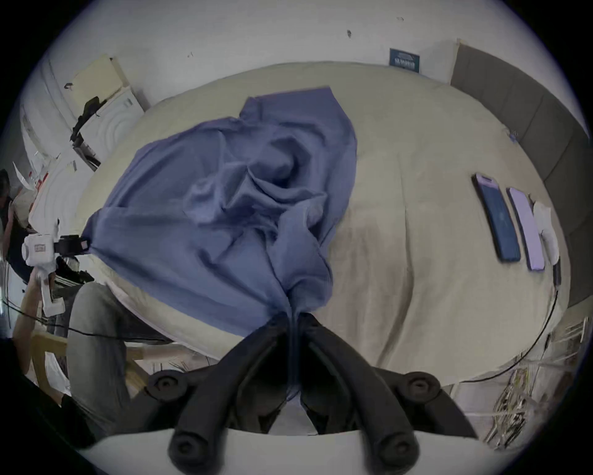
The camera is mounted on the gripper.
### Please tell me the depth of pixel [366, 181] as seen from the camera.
about 8in

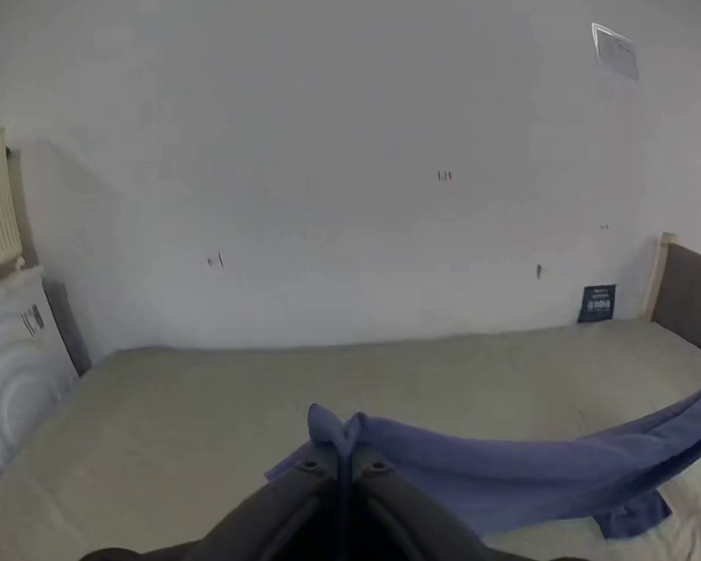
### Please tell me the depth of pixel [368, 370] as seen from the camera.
about 31in

